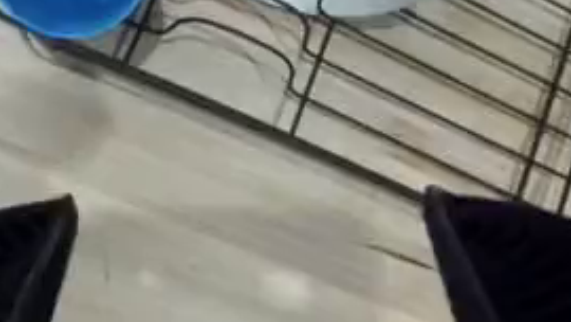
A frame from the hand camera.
Is point (117, 219) out past 630mm from the camera? Answer: No
does point (358, 183) exceed 300mm in distance from the camera Answer: Yes
Distance from point (132, 221) to point (301, 157)? Reply in plain English. Answer: Approximately 113mm.
